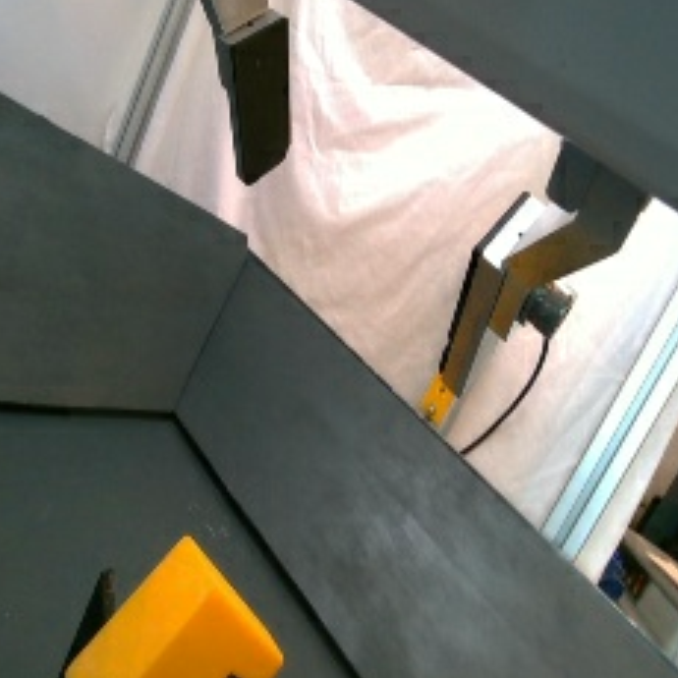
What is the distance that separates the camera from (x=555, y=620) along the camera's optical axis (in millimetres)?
417

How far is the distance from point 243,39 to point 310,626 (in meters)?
0.386

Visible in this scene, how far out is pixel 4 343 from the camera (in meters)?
0.369

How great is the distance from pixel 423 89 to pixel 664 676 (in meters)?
0.577

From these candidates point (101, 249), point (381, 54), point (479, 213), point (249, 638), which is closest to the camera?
point (249, 638)

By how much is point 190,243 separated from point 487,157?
1.283 ft

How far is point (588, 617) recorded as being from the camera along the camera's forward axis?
1.375ft

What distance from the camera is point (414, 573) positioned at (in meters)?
0.434

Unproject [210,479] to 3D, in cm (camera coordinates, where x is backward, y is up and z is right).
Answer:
(-48.4, -11.2, -13.6)

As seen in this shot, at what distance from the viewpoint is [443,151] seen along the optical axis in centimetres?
63.2

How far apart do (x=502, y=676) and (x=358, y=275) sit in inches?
15.84

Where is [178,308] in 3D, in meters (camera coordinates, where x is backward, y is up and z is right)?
(-0.539, 0.027, -0.190)

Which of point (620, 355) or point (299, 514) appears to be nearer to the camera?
point (299, 514)

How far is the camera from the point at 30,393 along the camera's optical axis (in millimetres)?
383

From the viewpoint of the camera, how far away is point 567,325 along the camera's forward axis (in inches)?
21.99

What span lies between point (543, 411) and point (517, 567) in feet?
0.560

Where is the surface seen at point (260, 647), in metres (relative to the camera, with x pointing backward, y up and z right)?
(-0.237, -0.121, -0.041)

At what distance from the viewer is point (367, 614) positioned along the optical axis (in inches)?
16.21

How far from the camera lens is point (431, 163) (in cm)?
63.6

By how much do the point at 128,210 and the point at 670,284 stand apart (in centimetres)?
59.7

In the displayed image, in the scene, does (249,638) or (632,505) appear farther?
(632,505)

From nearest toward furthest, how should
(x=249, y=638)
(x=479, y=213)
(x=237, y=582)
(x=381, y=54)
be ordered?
(x=249, y=638) → (x=237, y=582) → (x=479, y=213) → (x=381, y=54)

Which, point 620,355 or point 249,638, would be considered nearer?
point 249,638
